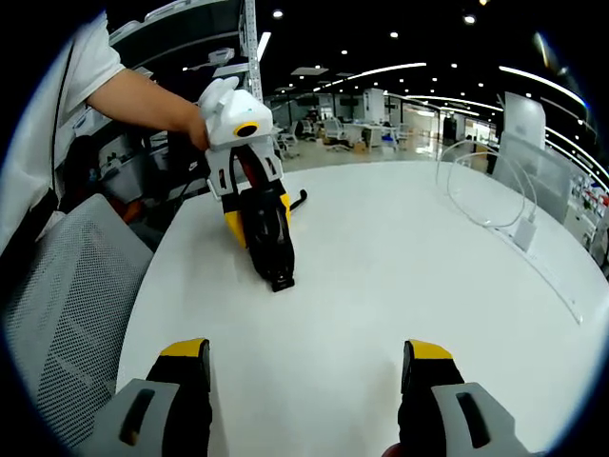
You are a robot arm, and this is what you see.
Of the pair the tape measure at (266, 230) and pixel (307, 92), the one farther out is pixel (307, 92).
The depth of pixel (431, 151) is 3897mm.
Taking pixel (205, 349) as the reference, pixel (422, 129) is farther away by 4162mm.
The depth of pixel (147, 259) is 272mm.
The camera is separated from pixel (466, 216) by 287mm.
